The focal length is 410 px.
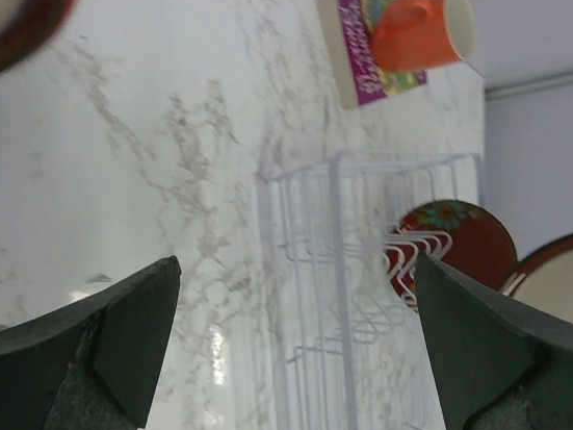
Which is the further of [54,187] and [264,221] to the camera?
[264,221]

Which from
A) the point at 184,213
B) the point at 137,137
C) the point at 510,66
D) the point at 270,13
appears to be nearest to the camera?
the point at 137,137

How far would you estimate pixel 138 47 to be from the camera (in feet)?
1.032

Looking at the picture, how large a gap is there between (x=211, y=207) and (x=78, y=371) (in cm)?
27.9

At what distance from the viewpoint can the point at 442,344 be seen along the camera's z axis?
4.63 inches

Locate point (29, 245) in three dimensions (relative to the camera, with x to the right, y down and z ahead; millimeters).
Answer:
(-163, 19, 261)

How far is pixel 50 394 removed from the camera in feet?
0.245

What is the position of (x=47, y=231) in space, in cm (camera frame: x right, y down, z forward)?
(-15.6, 1.1, 26.8)

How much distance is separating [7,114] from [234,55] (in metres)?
0.196

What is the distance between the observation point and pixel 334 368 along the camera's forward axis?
47.3 centimetres

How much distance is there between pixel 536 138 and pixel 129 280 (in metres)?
0.926

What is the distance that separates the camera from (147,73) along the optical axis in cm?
31.9

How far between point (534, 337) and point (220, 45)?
0.360 meters

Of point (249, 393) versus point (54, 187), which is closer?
point (54, 187)

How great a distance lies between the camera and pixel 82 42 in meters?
0.286

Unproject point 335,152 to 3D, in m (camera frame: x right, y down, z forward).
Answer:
(0.058, -0.074, 0.483)

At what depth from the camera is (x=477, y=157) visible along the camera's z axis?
800mm

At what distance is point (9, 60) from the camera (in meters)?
0.197

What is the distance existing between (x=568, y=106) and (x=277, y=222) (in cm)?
72.3

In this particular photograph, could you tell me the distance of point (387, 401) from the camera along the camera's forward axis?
0.552 meters

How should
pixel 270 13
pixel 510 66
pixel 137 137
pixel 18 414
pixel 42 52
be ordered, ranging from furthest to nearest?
pixel 510 66 → pixel 270 13 → pixel 137 137 → pixel 42 52 → pixel 18 414

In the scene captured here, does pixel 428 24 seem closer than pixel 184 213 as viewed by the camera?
No

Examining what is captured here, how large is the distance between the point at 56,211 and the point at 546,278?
1.235 feet
